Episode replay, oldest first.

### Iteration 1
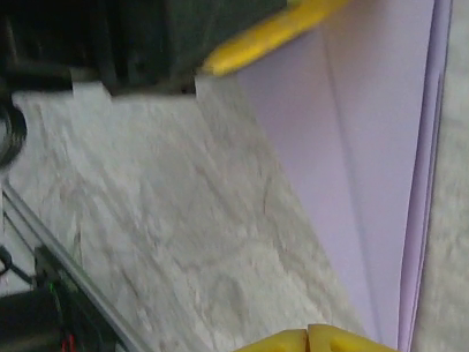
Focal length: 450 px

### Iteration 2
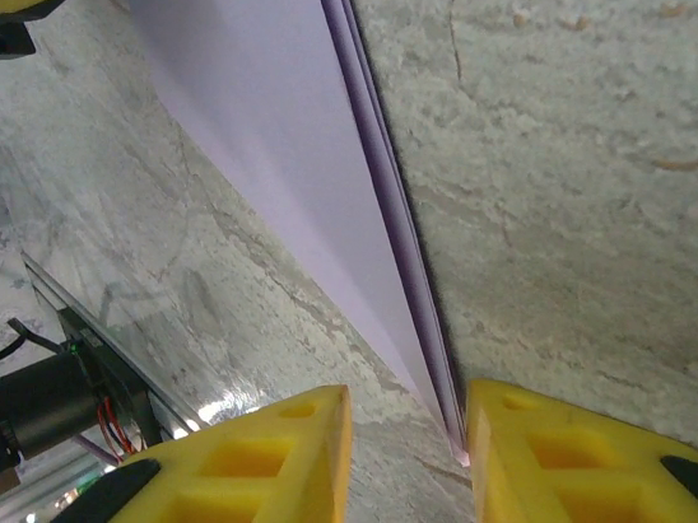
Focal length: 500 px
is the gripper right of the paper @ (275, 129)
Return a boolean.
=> True
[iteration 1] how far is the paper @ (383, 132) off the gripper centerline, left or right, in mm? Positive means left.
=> -24
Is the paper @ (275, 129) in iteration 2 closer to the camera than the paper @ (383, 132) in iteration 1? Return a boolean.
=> True
